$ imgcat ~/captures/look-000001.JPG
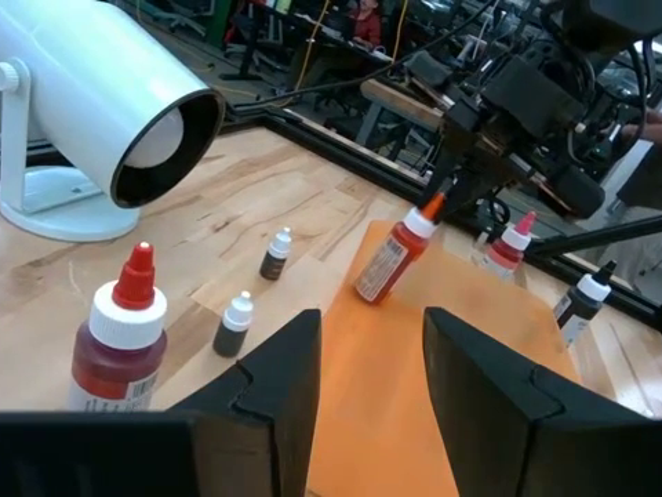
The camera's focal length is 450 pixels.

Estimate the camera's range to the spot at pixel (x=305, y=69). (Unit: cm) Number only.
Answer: 448.8
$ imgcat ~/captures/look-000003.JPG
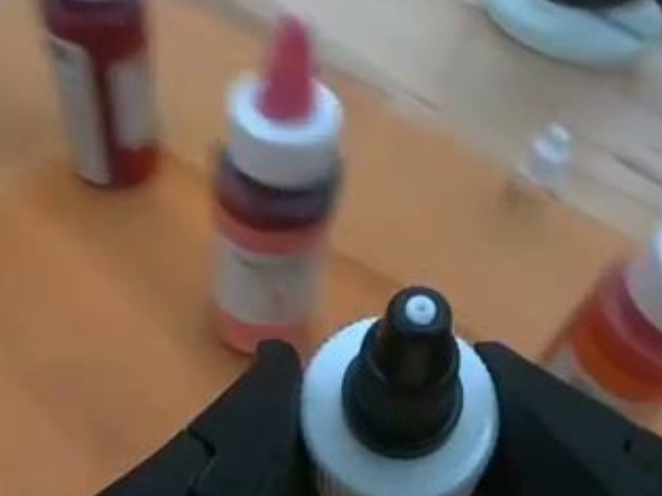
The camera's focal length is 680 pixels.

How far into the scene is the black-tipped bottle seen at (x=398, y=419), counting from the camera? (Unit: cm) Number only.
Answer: 8.0
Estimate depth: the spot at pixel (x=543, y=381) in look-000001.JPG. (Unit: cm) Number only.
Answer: 6.7
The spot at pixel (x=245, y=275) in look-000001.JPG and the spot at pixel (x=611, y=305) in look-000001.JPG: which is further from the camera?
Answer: spot at pixel (x=611, y=305) in look-000001.JPG
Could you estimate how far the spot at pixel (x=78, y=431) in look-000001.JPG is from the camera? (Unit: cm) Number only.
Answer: 3.4
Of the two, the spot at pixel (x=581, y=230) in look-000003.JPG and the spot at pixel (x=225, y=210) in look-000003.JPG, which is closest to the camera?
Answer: spot at pixel (x=225, y=210) in look-000003.JPG
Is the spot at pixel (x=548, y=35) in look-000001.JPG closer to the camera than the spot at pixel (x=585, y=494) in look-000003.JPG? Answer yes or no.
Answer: No.
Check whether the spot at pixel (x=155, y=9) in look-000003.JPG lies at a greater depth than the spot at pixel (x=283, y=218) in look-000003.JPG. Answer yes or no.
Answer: Yes.
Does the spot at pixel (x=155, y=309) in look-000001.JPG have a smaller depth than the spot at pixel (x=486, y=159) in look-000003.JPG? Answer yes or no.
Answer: Yes.
